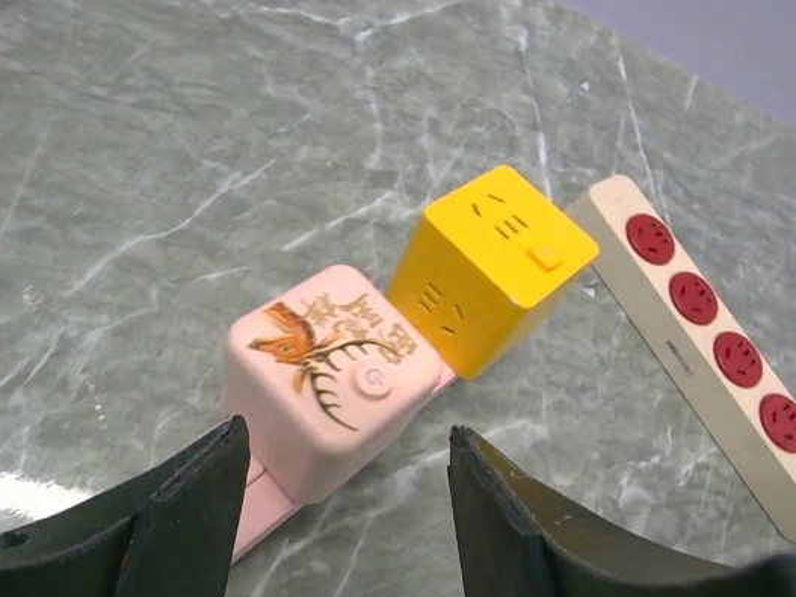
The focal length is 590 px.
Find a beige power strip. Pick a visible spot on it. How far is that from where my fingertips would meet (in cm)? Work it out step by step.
Where the fingertips would meet: pixel (347, 437), depth ~ 14.9 cm
Beige power strip: pixel (793, 475), depth ~ 33.6 cm
Forward = object depth - fingertip depth = 33.6 - 14.9 = 18.7 cm
Right of the fingertips ~ 24.9 cm
Down from the fingertips ~ 4.5 cm
Total distance = sqrt(forward**2 + right**2 + down**2) = sqrt(18.7**2 + 24.9**2 + 4.5**2) = 31.5 cm
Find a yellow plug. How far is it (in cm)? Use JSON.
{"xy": [491, 256], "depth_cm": 23.2}
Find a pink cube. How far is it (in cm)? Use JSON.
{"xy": [331, 374], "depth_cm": 18.6}
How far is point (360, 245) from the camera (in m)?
0.322
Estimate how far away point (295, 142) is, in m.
0.334
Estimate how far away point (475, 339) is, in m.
0.251
